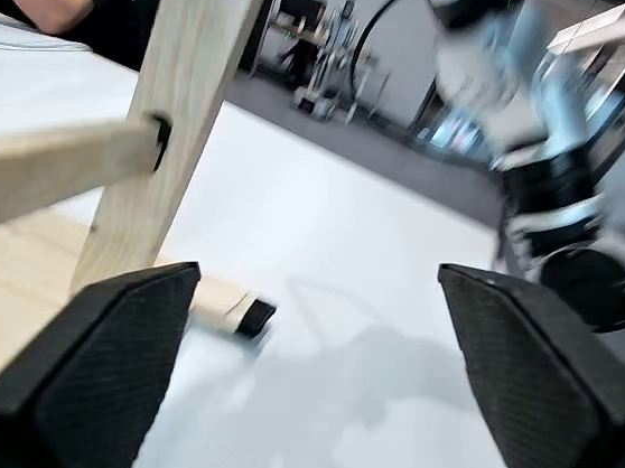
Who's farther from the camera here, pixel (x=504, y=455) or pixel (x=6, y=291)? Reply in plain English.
Of pixel (x=504, y=455) and pixel (x=6, y=291), the more distant from the viewpoint is pixel (x=6, y=291).

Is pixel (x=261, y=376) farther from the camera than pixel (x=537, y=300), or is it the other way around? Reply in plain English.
Out of pixel (x=261, y=376) and pixel (x=537, y=300), the one further from the camera is pixel (x=261, y=376).

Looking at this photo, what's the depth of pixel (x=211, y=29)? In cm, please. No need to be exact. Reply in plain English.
Pixel (x=211, y=29) has a depth from the camera of 15 centimeters.

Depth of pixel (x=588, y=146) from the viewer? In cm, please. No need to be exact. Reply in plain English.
The distance from the camera to pixel (x=588, y=146) is 26 centimeters.

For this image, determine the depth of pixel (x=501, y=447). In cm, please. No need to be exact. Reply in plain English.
The camera sees pixel (x=501, y=447) at a depth of 7 centimeters.

